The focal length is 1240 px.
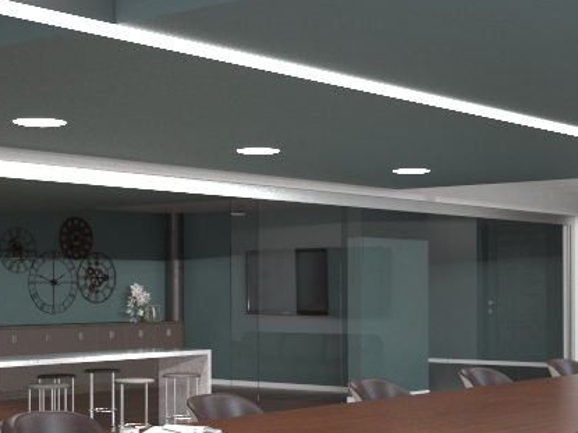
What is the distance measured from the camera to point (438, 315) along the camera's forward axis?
10615 mm

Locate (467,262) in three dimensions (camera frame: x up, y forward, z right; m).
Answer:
(-0.41, 11.02, 1.60)

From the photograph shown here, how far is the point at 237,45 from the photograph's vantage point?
13.4 feet

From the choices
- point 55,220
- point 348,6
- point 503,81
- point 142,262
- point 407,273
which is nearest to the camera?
point 348,6

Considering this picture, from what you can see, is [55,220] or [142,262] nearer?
[55,220]

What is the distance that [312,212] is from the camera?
30.5 feet

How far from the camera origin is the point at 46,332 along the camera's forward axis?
14208 mm

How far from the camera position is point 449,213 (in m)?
10.8

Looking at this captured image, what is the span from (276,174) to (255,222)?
394 mm

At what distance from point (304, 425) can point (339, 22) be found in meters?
1.73

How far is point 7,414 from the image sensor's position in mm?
12183

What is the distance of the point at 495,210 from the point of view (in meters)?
11.4

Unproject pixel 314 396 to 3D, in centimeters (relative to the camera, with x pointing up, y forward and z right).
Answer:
(-135, 924, 19)

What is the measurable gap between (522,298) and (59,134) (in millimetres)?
6491

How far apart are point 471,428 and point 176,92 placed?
178cm

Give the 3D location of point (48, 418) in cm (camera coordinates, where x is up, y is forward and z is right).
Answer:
(-79, 480, -94)

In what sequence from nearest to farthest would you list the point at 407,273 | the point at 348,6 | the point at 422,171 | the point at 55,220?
1. the point at 348,6
2. the point at 422,171
3. the point at 407,273
4. the point at 55,220

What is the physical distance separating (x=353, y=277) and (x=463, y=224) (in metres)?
1.72

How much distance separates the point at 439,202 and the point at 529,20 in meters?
6.93

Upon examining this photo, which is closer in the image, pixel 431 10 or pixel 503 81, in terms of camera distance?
pixel 431 10

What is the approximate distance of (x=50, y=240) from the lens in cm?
1484

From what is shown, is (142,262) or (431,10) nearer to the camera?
(431,10)

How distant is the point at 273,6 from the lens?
351 cm
